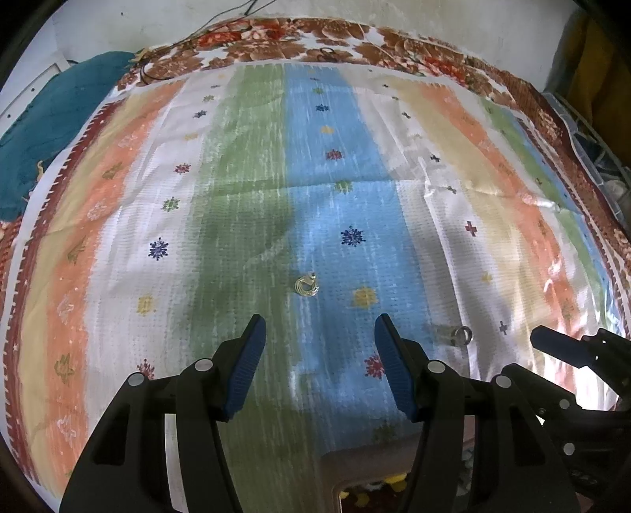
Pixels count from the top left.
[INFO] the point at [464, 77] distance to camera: 48.7 cm
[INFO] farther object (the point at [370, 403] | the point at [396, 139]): the point at [396, 139]
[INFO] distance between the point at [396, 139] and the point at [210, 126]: 26.3 cm
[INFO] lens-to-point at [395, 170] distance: 26.5 cm
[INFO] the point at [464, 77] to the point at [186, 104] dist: 76.5 cm
